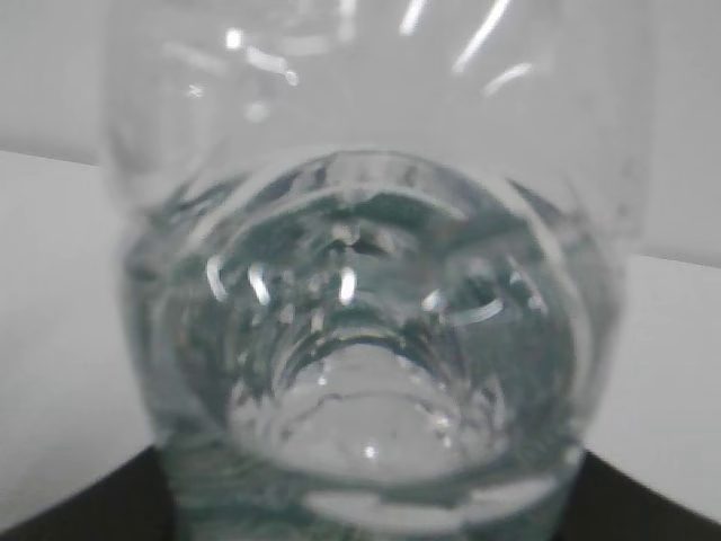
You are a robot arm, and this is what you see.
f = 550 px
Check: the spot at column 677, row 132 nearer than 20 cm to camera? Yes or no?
No.
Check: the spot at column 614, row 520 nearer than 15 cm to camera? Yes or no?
Yes.
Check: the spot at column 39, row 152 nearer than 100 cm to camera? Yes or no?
Yes.
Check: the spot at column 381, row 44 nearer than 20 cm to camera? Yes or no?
No.
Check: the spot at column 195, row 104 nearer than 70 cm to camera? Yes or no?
Yes.
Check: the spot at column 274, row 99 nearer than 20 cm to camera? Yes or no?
No.
